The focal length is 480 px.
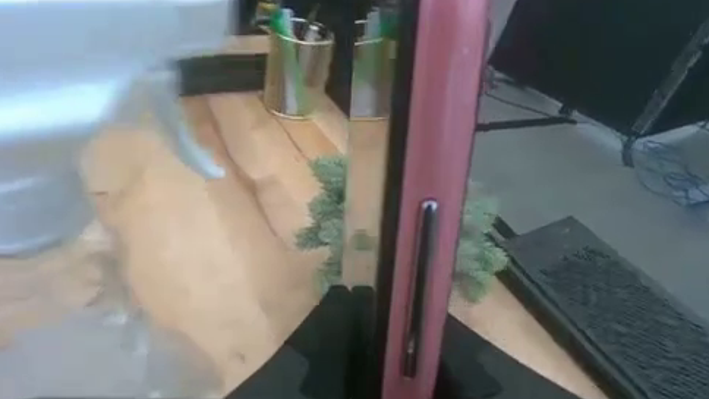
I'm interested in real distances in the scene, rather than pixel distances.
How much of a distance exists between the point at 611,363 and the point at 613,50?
2369 mm

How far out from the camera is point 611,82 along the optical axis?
241.2cm

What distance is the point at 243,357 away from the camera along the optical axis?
13.30 inches

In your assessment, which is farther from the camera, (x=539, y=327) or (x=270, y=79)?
(x=270, y=79)

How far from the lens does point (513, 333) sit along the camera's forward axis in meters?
0.415

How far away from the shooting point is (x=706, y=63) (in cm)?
231.2

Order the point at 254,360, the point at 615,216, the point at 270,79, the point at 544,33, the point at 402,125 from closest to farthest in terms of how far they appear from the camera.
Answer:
the point at 402,125, the point at 254,360, the point at 270,79, the point at 615,216, the point at 544,33

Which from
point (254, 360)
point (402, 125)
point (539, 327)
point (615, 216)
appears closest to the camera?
point (402, 125)

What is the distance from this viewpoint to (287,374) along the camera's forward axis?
0.062 metres

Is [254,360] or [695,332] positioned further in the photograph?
[695,332]

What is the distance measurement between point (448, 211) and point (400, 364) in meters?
0.023

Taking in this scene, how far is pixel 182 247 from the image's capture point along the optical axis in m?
0.406

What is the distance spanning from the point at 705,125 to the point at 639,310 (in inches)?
105.91

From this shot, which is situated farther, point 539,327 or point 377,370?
point 539,327

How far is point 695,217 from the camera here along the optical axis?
2.050 m

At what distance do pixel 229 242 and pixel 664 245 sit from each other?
191.4 cm

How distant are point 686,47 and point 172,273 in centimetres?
249.1

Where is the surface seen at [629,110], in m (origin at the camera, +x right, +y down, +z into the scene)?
(1.319, -0.424, 2.400)

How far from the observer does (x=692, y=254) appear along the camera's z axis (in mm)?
1836

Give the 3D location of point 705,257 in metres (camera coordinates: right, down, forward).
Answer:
(1.301, 0.218, 1.845)

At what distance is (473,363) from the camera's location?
0.068 meters

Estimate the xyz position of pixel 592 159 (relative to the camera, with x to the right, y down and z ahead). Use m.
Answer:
(1.086, -0.182, 2.265)

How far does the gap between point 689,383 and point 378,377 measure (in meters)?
0.698
